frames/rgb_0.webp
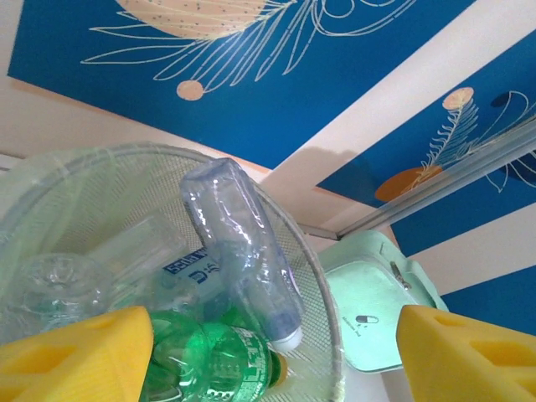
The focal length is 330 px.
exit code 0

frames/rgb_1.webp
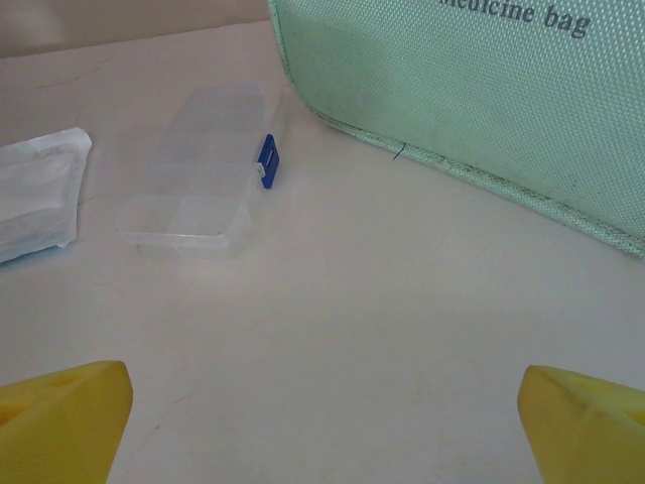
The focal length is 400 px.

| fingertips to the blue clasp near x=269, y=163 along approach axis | 0.148 m |
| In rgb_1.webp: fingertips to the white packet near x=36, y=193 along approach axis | 0.159 m |
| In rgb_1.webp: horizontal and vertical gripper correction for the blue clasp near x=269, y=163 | Left: 0.031 m, then up: 0.012 m |
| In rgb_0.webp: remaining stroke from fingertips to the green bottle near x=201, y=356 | 0.070 m |
